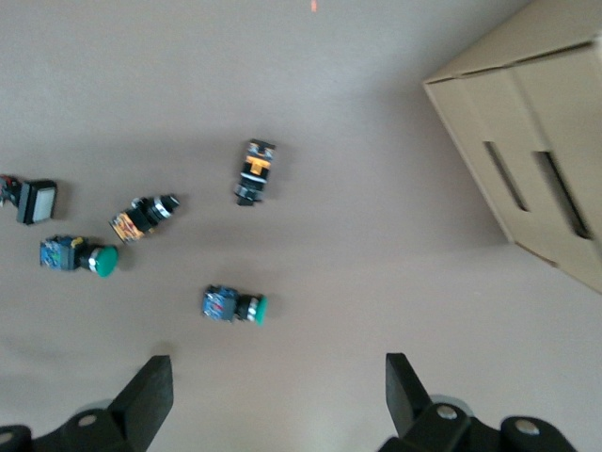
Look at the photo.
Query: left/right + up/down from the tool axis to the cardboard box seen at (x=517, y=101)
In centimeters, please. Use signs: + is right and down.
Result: [17.1, -14.0]
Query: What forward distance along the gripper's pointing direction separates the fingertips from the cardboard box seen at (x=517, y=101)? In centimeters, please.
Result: 11.9
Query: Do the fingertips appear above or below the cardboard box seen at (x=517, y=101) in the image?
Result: below
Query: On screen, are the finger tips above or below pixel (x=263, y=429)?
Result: above
